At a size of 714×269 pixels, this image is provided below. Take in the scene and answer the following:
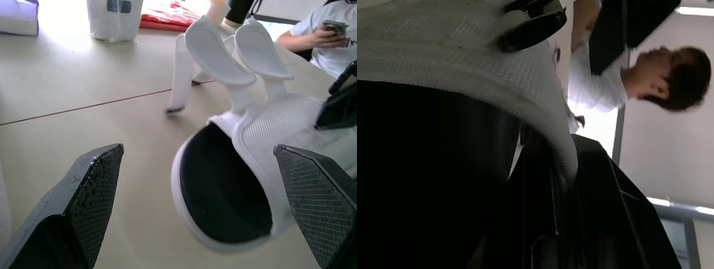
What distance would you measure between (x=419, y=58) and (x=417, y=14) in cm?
2.7

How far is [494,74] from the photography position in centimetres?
6.8

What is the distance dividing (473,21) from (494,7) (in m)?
0.018

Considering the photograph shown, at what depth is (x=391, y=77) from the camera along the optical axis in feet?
0.227

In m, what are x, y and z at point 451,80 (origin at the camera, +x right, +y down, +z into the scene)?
(-0.017, -0.011, 0.067)

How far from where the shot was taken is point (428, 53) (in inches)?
2.75

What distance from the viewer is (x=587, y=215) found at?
64mm

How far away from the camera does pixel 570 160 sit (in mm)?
70

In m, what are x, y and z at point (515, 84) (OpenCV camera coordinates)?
(-0.004, -0.010, 0.069)

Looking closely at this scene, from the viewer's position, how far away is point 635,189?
6.8 cm

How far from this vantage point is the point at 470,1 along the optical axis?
10.1 centimetres

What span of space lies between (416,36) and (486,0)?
37mm

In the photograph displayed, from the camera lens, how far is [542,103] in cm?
7.1

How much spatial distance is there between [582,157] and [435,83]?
0.113 ft

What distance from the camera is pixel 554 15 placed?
0.263ft

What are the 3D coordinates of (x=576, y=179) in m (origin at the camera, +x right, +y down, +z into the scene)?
(0.008, 0.009, 0.069)

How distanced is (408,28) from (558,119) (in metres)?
0.044
